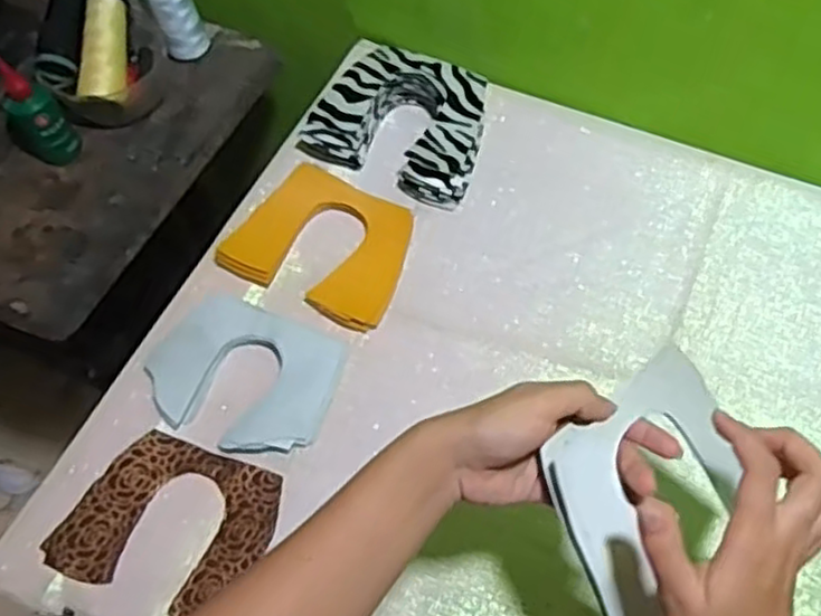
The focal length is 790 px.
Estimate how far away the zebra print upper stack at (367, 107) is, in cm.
77.2
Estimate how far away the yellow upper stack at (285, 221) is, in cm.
72.0
